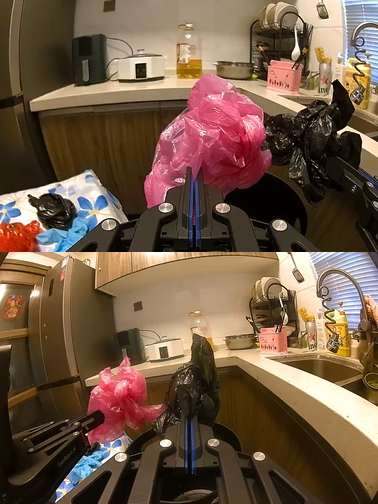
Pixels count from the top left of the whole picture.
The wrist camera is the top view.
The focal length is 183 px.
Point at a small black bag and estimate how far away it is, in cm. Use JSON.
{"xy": [53, 211], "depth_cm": 22.6}
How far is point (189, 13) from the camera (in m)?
1.094
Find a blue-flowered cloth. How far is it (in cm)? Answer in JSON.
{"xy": [89, 194], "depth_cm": 34.4}
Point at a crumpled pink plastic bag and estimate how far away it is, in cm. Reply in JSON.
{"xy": [214, 138], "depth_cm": 11.4}
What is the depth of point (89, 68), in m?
0.857
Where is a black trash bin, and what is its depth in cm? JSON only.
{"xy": [282, 203], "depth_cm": 27.8}
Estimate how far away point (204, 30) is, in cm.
115.8
